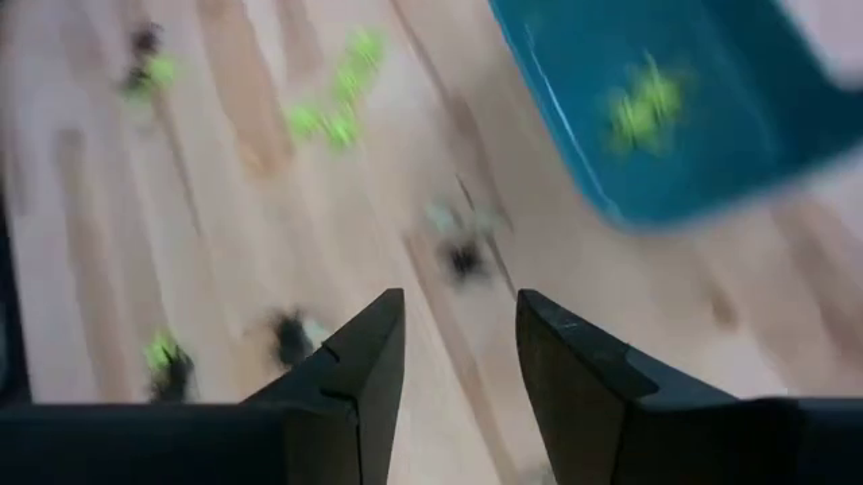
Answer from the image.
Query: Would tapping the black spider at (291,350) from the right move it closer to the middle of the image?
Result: no
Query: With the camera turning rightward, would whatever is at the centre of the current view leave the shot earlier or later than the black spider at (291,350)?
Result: later
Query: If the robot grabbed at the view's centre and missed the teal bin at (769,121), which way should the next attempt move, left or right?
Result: right
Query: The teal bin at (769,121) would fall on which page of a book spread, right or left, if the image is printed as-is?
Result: right
